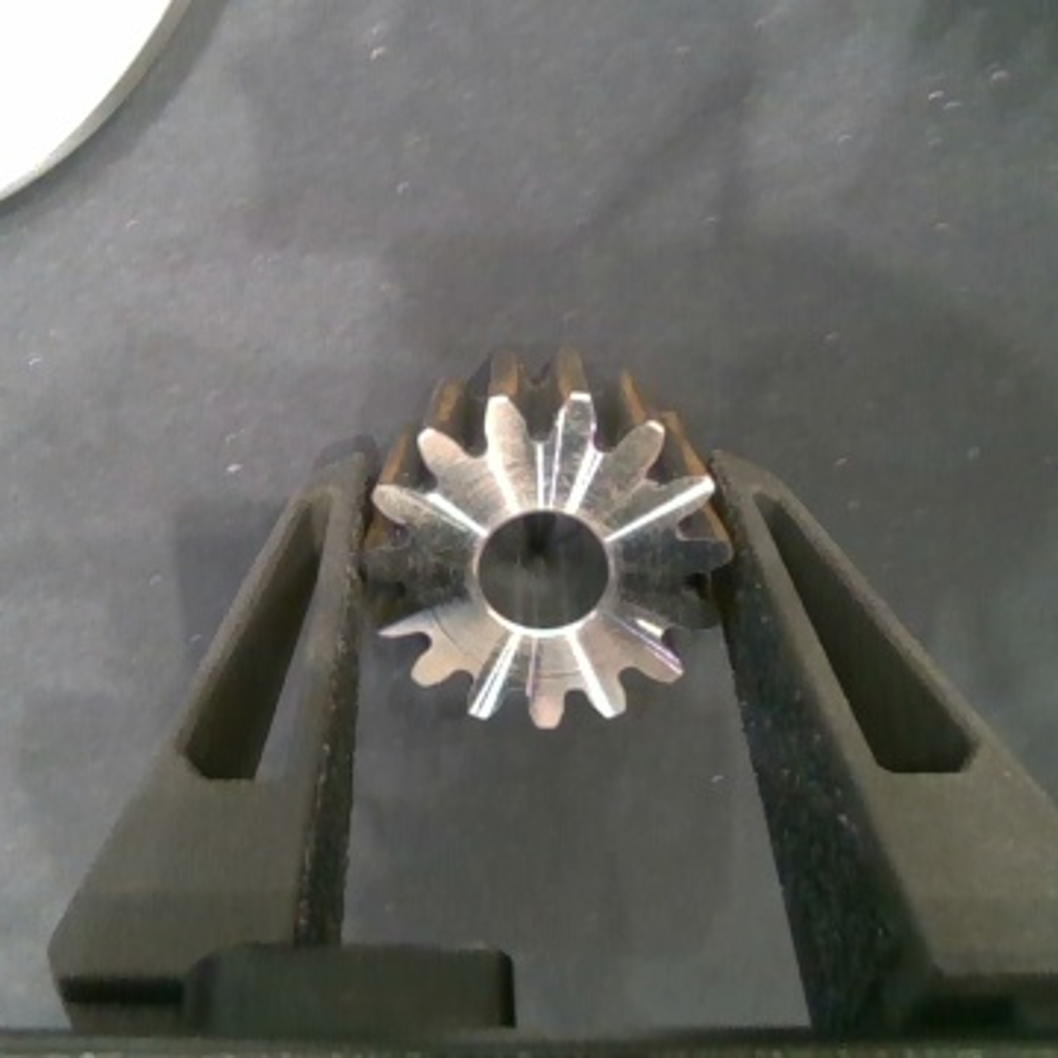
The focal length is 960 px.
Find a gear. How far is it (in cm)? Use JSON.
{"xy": [539, 495], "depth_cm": 10.8}
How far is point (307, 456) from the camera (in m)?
0.13
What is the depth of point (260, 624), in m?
0.10
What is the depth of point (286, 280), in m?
0.12
